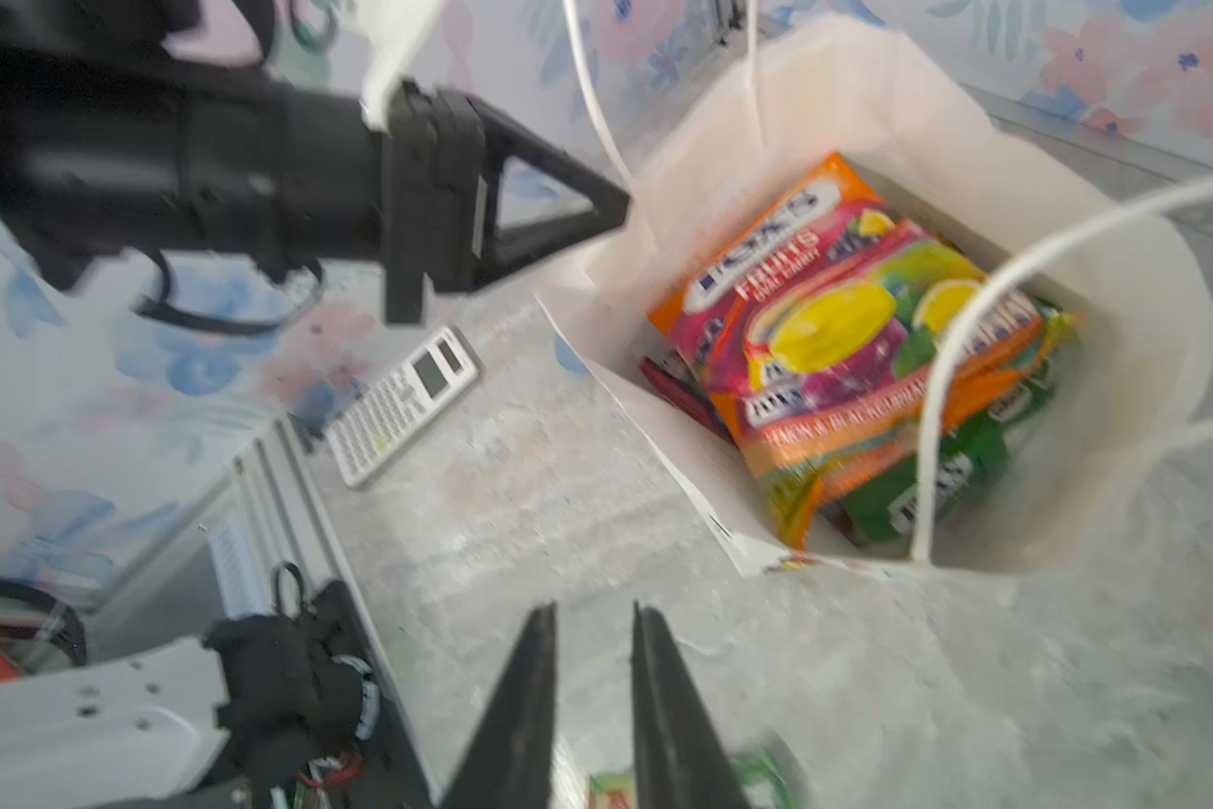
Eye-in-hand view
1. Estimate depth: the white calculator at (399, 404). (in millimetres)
582
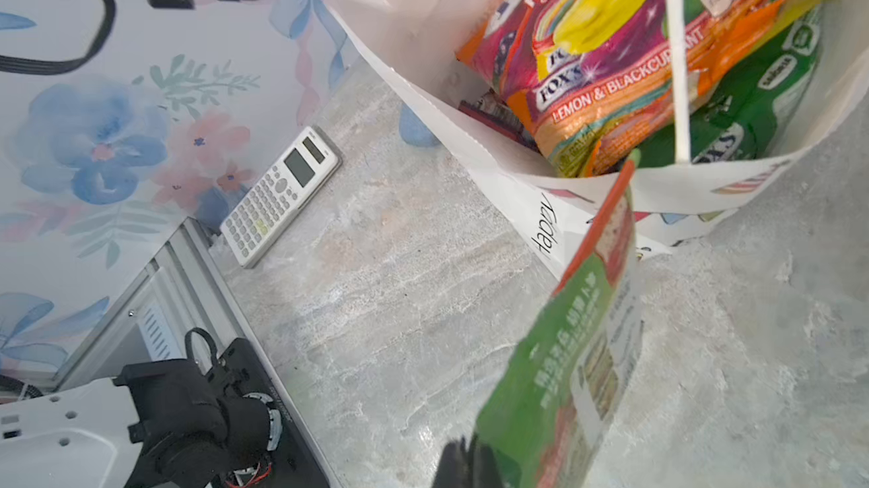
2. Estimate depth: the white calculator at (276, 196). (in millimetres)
545
